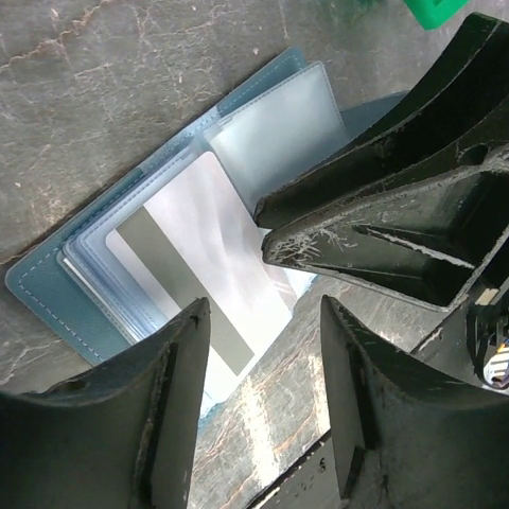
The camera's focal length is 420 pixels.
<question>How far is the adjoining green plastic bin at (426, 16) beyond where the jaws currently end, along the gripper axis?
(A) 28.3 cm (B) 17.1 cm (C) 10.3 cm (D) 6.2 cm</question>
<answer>B</answer>
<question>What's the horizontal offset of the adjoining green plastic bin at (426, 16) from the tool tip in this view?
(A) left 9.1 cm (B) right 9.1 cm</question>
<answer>B</answer>
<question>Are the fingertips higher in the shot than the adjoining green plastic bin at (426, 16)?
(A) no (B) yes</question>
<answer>A</answer>
